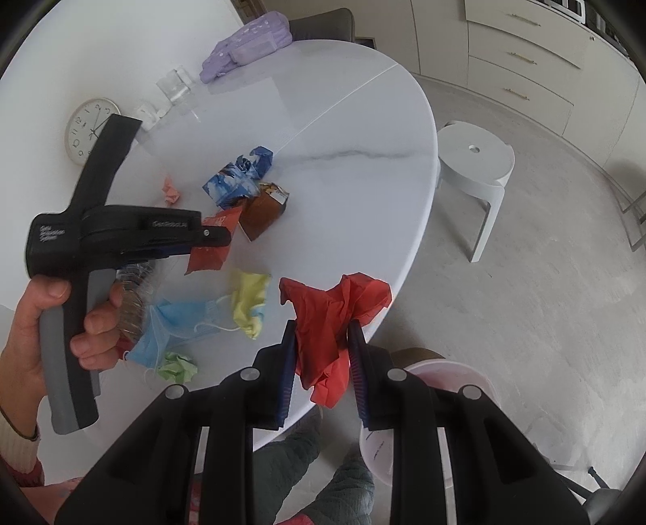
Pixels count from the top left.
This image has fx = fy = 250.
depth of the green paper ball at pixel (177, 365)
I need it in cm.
It's about 21.3 cm away.

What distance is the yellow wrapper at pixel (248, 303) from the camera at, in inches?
8.5 in.

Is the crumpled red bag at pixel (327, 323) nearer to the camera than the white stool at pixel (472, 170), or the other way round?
Pretty sure it's the crumpled red bag.

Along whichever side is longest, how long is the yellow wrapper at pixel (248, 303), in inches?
I'd put the yellow wrapper at pixel (248, 303) at 2.2 in.

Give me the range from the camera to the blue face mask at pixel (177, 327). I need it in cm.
About 22.2 cm from the camera.

